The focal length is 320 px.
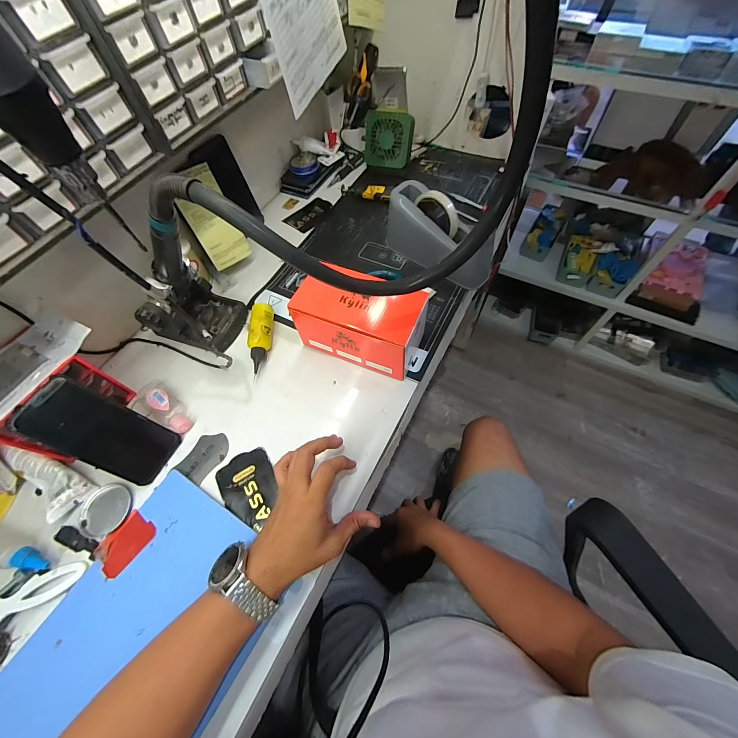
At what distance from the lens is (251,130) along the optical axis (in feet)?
2.00

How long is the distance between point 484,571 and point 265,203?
31.60 inches

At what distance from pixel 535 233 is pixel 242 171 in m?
1.05

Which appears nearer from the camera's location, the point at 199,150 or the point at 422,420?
the point at 199,150

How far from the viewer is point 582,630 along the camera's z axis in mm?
367

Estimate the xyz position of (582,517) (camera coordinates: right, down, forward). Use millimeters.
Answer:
(331, 231, 500)

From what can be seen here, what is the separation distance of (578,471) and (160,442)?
4.062ft

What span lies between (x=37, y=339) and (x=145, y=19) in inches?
14.98

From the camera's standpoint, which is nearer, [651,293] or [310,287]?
[310,287]

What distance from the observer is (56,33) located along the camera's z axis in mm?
281

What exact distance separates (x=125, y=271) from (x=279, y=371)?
31.7cm

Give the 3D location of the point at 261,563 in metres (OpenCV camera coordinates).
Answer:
(-0.111, 0.203, 0.336)

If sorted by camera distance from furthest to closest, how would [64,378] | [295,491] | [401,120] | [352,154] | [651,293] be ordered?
[651,293], [352,154], [401,120], [64,378], [295,491]

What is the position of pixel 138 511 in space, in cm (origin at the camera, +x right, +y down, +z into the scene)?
(-29.7, 18.3, 41.5)

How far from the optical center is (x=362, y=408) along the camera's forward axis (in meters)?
0.47

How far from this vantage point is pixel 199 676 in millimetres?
298

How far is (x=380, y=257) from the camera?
61.1cm

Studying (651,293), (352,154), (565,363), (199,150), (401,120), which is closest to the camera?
(199,150)

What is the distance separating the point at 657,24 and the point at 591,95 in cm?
68.4

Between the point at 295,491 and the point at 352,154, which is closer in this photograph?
the point at 295,491

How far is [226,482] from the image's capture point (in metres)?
0.43

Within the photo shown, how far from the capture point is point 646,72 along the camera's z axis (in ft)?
2.71

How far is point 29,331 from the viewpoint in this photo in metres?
0.42
